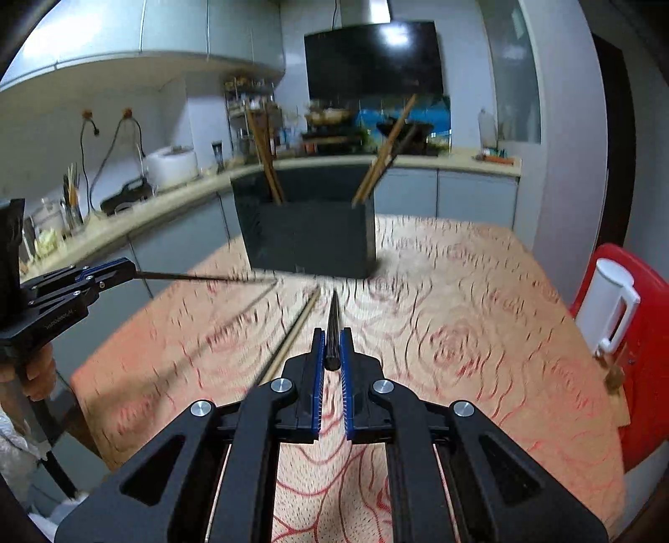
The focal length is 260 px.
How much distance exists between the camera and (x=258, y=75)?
131.0 centimetres

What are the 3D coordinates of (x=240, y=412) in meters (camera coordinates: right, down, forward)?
(-0.026, 0.039, 0.062)

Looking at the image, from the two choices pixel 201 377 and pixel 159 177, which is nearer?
pixel 201 377

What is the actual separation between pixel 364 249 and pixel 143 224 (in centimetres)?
70.8

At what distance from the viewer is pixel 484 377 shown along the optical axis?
203 mm

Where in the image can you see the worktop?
[481, 317]

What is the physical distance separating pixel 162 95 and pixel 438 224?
5.432 ft

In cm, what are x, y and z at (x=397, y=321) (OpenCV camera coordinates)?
(7.7, 5.6, 29.2)

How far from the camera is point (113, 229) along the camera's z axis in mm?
530

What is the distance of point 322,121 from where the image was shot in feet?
4.093

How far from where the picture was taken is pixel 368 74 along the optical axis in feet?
3.951

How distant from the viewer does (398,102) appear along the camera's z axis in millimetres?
1339

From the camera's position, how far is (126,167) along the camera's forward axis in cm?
98.5

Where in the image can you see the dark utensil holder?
(309, 234)

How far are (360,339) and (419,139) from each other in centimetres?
128.4

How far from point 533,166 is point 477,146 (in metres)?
0.734

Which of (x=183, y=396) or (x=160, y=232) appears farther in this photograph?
(x=160, y=232)

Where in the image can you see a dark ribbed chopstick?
(333, 330)

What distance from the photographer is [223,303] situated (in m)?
0.357
